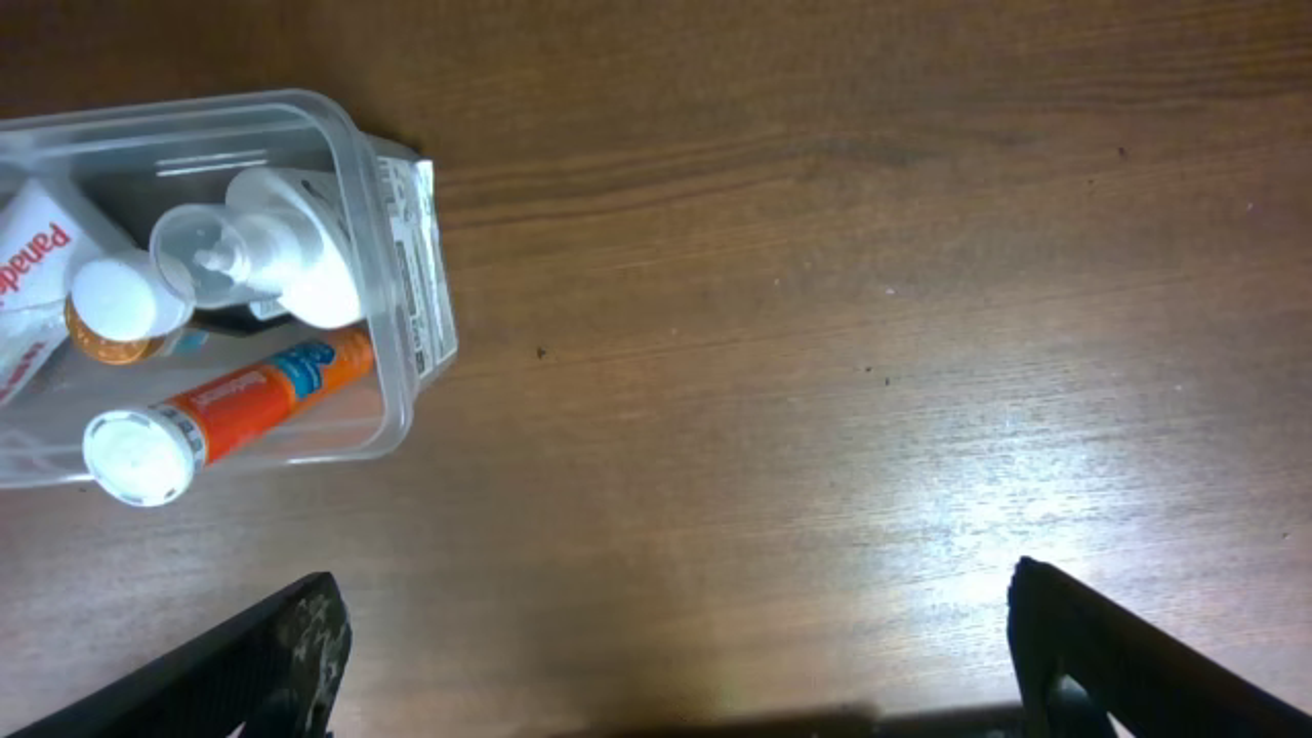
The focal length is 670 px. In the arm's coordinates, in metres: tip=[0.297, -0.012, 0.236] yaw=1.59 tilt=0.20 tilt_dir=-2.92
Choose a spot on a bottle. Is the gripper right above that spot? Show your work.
Bottle: pixel (257, 247)
Going straight down, the gripper lands at: (672, 324)
Offset right in the image ≈ -0.128 m
Offset up in the image ≈ 0.043 m
Image right, in the arm's axes = (cos(yaw), sin(yaw)) = (cos(1.59), sin(1.59)) = (-0.019, 1.000)
Image up, in the arm's axes = (-sin(yaw), cos(yaw)) = (-1.000, -0.019)
Move = offset right * image right + offset up * image up = -0.128 * (-0.019, 1.000) + 0.043 * (-1.000, -0.019) = (-0.041, -0.129) m
Target = tip + move = (0.297, -0.012) + (-0.041, -0.129) = (0.256, -0.141) m
Distance to move = sqrt((-0.041)^2 + (-0.129)^2) = 0.135 m
Lined up (within 0.02 m)? 0.135 >= 0.02, so no
